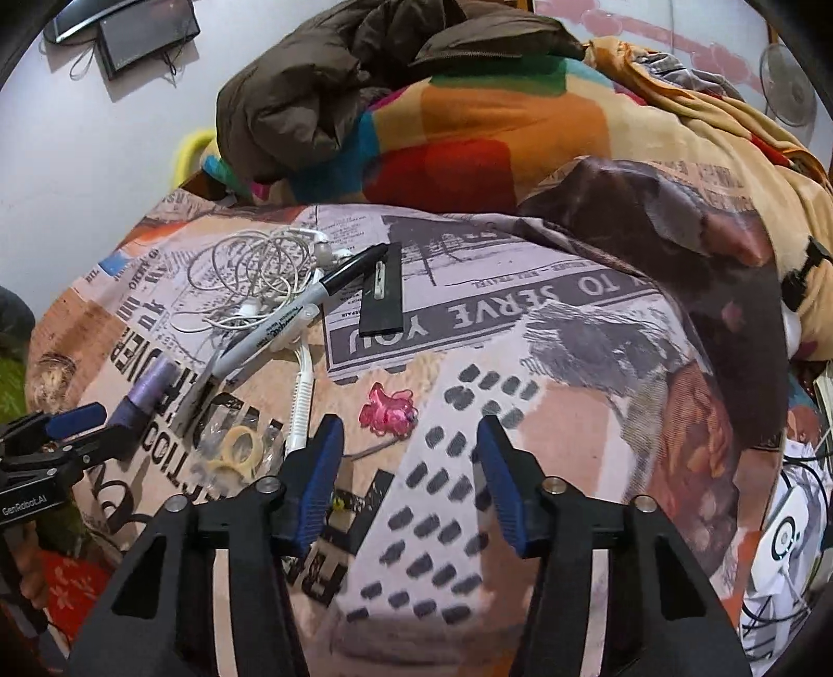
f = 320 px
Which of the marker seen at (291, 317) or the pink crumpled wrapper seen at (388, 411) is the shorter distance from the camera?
The pink crumpled wrapper
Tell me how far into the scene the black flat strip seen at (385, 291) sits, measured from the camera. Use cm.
About 19.1 cm
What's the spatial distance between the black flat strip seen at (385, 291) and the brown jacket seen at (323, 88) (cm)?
About 23.8 cm
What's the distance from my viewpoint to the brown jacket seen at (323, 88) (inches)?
About 9.3 in
